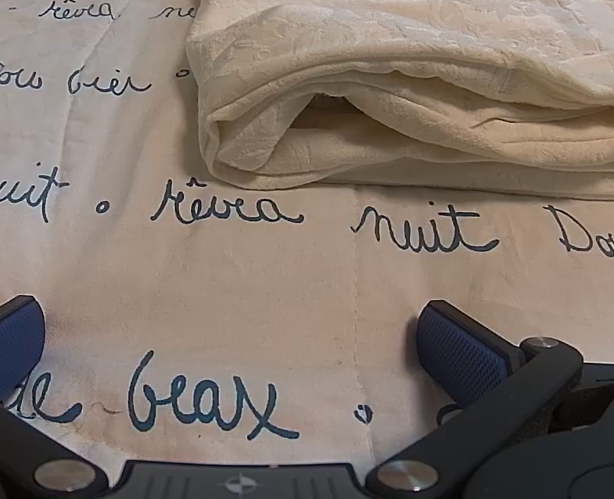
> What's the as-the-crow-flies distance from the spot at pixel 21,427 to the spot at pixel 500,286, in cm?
Somewhere around 13.1 cm.
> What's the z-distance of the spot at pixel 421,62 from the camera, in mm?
Somewhere near 150 mm.
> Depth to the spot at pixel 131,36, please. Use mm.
Around 232 mm.
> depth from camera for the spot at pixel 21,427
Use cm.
6.9 cm.
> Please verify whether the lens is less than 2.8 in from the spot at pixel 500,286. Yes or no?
no
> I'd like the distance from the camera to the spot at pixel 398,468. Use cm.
I'd estimate 6.8 cm.
